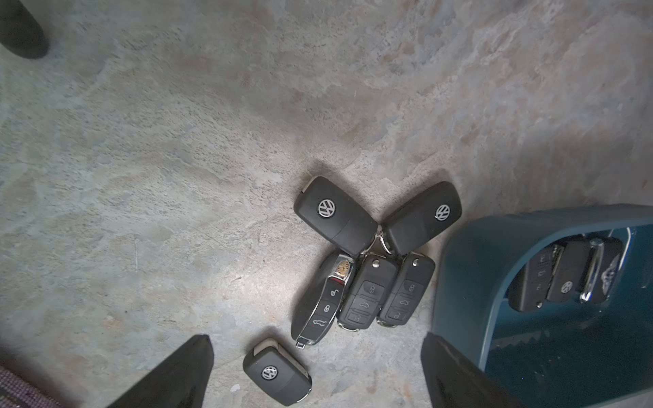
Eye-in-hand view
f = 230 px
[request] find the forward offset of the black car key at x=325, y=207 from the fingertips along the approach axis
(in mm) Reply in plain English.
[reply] Along the gripper's pointing direction, the black car key at x=325, y=207 lies ahead of the fingertips by 79 mm.
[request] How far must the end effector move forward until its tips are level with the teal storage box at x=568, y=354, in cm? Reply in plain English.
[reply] Only counting the approach direction, the teal storage box at x=568, y=354 is forward of the fingertip plane by 9.6 cm.
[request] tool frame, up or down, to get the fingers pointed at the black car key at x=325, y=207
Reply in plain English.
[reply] In the end effector's frame, pointing straight at the black car key at x=325, y=207 requires the gripper to move up.
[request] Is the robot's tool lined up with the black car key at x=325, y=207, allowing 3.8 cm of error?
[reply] Yes.
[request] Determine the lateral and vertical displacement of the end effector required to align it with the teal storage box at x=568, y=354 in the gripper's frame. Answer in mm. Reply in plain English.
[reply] Aligning the claw with the teal storage box at x=568, y=354 in the gripper's own frame takes 277 mm to the right and 154 mm down.
